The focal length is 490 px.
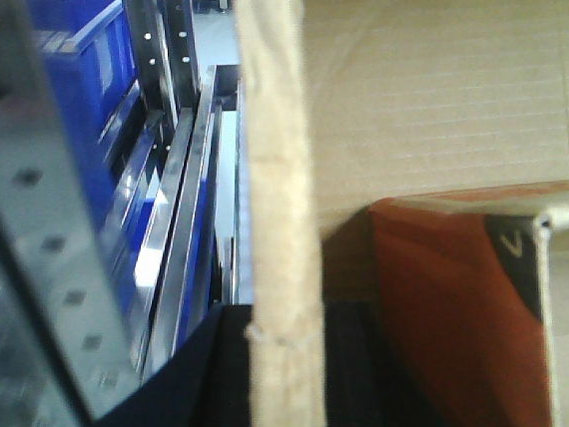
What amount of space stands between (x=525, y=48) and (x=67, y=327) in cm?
32.5

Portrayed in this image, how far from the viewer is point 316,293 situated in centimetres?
7.8

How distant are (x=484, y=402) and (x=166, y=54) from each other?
870 millimetres

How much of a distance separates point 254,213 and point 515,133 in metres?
0.224

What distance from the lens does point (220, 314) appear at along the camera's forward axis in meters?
0.103

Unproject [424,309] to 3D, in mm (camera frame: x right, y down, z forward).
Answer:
(48, 33, 170)

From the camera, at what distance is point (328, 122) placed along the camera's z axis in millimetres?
256

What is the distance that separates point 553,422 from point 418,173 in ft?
0.506

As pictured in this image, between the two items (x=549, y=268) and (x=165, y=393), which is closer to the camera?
(x=165, y=393)

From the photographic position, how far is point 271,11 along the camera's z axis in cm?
7.4

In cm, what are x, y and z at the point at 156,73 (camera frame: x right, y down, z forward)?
(-23.3, -25.6, 88.8)

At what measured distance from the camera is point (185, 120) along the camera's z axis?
900 millimetres

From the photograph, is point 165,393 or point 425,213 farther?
point 425,213

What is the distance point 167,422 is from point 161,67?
89.5 centimetres

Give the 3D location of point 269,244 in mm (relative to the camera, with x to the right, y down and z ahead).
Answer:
(-2, 5, 76)

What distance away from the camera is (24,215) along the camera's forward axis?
28.1 cm

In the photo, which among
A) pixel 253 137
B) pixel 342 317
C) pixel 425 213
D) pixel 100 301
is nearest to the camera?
pixel 253 137

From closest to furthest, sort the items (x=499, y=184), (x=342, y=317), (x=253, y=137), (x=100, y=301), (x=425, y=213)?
1. (x=253, y=137)
2. (x=342, y=317)
3. (x=425, y=213)
4. (x=499, y=184)
5. (x=100, y=301)

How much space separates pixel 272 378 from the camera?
73 mm

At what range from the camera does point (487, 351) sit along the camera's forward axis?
0.127 m

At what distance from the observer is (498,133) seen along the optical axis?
0.838 ft

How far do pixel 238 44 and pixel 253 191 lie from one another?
2.3 cm

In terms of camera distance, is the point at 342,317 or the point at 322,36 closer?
the point at 342,317
